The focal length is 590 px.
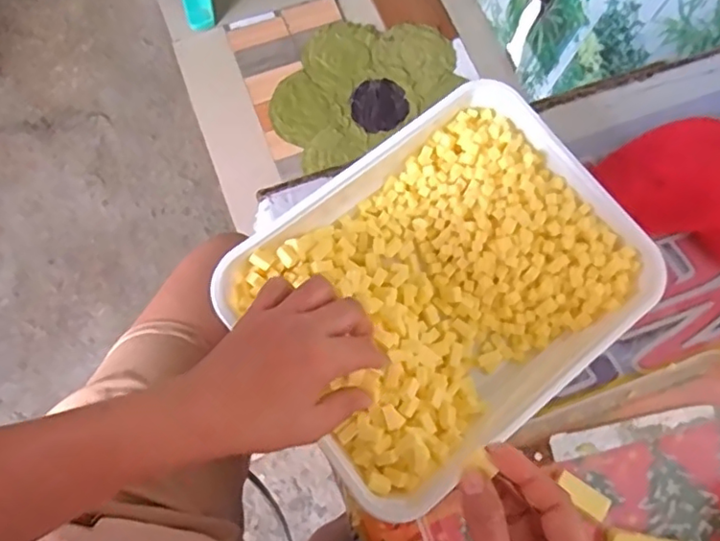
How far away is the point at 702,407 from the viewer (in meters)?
0.509

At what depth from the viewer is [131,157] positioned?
1.306 m

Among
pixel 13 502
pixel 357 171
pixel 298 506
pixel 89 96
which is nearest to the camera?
pixel 13 502

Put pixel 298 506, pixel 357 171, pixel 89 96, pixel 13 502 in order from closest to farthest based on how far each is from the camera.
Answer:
pixel 13 502, pixel 357 171, pixel 298 506, pixel 89 96

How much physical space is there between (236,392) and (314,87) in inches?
44.63

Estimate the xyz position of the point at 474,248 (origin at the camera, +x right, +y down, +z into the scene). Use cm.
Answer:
(9.5, -1.9, 49.7)

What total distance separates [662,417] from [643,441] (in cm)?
2.5

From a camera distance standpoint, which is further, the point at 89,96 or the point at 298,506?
the point at 89,96

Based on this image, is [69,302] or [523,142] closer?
[523,142]

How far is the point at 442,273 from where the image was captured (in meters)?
0.505

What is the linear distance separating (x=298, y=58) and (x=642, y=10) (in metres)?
0.759

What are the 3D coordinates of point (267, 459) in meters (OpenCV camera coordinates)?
(-0.181, 0.366, 1.184)

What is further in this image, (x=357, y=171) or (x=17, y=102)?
(x=17, y=102)

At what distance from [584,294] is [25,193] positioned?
1216 millimetres

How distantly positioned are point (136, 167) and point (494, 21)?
902mm

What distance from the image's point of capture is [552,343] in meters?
0.497

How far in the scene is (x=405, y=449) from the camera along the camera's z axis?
43.5cm

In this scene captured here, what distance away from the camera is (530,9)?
4.038 feet

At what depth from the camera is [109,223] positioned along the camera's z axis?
1.272m

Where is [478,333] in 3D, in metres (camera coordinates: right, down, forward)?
(0.098, 0.051, 0.500)

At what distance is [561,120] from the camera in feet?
1.844

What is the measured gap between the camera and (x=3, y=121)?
1282 mm

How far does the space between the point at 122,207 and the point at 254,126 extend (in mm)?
341
